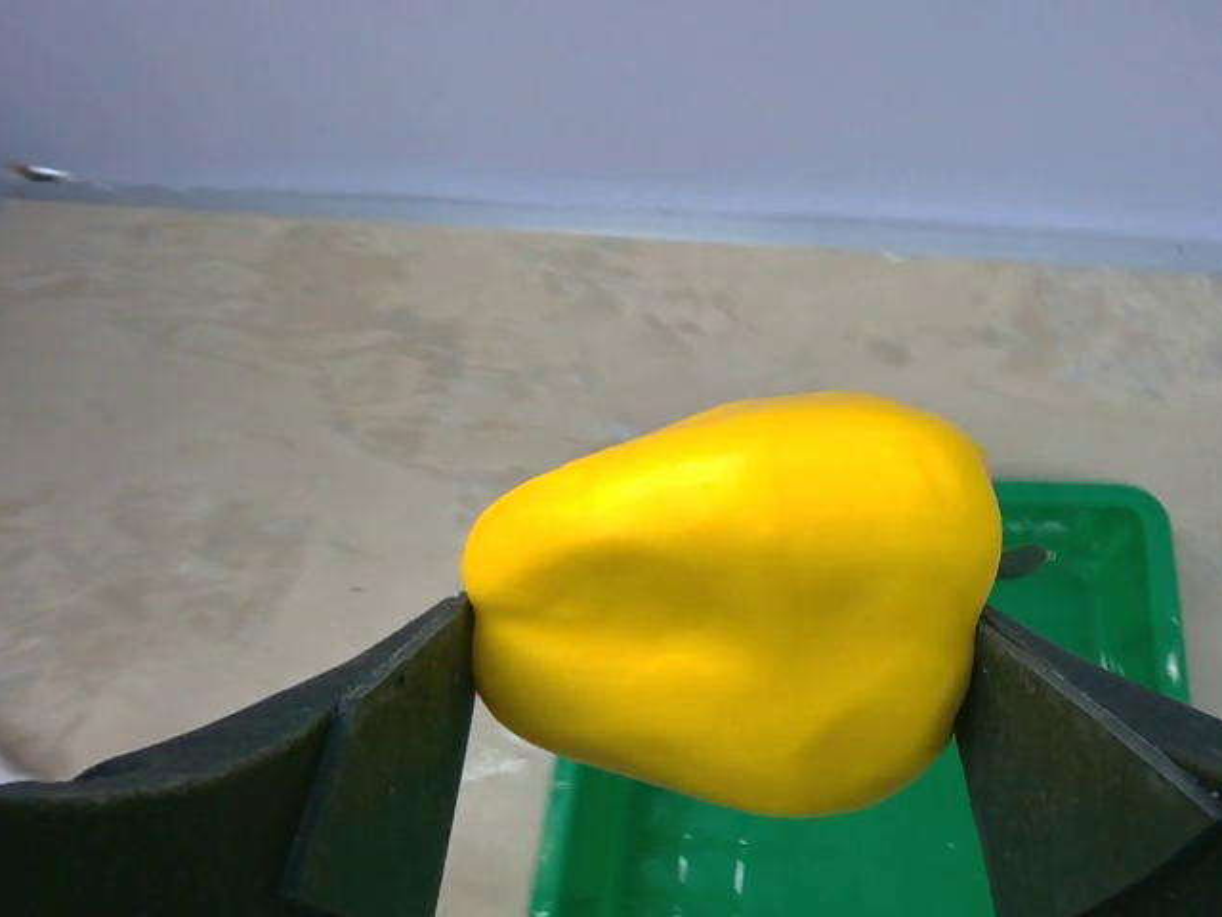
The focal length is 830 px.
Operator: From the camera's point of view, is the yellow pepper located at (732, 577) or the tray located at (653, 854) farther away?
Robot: tray
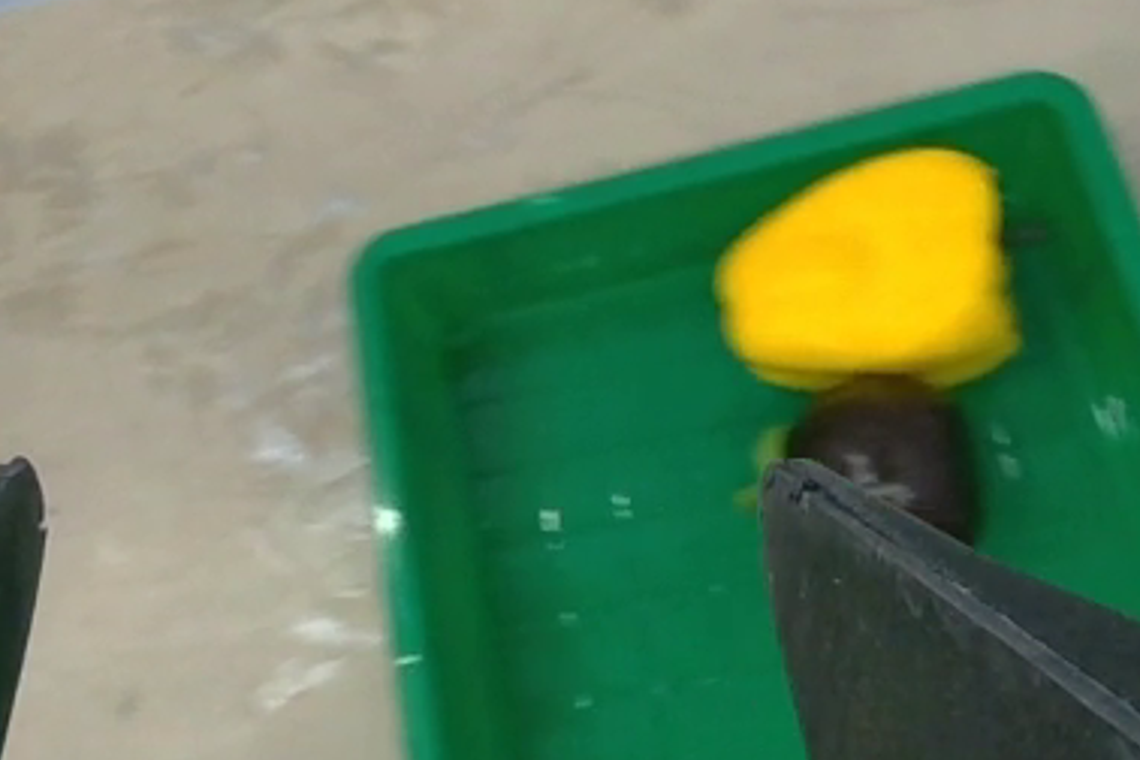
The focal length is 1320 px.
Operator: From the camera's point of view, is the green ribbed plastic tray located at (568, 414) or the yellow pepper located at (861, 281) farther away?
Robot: green ribbed plastic tray
